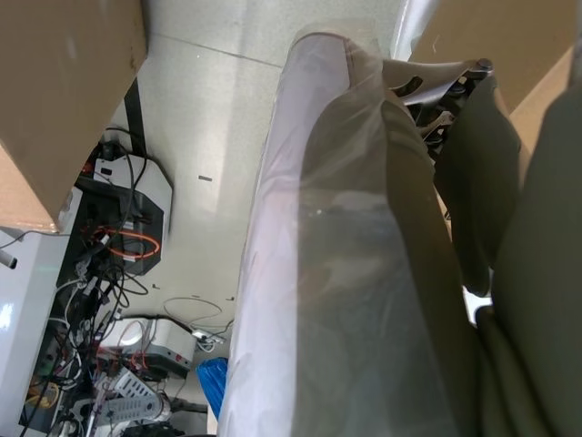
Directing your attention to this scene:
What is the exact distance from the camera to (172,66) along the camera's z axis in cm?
78.8

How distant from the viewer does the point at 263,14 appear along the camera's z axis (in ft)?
2.197

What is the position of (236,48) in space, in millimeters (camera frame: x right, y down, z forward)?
(-117, -350, 735)

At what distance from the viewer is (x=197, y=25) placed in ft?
2.313

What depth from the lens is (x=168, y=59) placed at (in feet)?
2.546

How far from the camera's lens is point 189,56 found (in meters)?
0.763

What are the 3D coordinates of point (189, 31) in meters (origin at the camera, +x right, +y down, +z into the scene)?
(-0.210, -0.377, 0.718)

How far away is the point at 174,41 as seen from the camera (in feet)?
2.422

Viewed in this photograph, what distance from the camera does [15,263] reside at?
0.694m

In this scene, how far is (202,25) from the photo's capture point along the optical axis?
2.315 ft

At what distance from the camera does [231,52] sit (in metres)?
0.744

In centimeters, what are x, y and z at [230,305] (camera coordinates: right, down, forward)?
(-35.1, 48.5, 199.7)
